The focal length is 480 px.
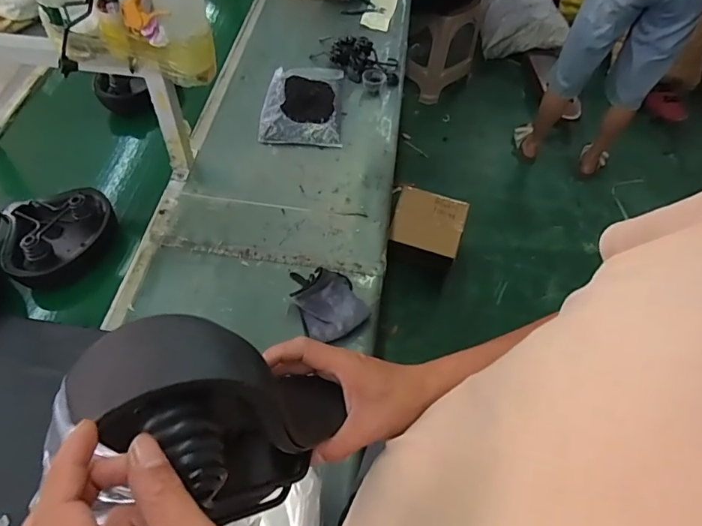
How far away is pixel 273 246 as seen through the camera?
1.041 metres

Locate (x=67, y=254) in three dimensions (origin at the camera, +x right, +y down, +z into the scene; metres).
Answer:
(-0.576, -0.017, 0.939)

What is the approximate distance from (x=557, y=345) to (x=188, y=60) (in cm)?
87.0

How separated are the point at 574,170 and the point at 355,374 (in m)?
2.053

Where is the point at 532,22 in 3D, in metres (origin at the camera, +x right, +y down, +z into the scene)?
(0.891, -1.188, 2.434)

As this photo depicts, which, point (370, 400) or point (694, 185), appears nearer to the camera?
point (370, 400)

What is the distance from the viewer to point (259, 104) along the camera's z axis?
4.218ft

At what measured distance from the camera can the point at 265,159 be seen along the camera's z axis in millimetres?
1178

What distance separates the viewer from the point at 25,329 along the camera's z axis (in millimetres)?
860

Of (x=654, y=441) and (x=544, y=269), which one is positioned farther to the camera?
(x=544, y=269)

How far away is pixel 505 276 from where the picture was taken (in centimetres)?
185.4

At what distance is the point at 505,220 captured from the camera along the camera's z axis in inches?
78.42

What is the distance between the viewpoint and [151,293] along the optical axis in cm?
95.7

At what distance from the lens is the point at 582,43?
1712mm

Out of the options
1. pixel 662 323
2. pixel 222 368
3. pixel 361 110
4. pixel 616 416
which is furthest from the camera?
pixel 361 110

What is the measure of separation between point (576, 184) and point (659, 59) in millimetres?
548

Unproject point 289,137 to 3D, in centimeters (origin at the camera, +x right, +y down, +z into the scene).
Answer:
(-16.0, -32.0, 121.7)

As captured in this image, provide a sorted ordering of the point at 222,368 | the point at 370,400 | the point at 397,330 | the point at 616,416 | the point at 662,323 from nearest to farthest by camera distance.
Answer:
1. the point at 616,416
2. the point at 662,323
3. the point at 222,368
4. the point at 370,400
5. the point at 397,330

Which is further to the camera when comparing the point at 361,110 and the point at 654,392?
the point at 361,110

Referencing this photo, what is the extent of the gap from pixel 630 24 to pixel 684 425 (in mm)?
1838

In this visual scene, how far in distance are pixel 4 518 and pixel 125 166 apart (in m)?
0.763

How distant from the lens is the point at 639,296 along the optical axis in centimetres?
28.0

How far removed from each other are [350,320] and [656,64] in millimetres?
1577
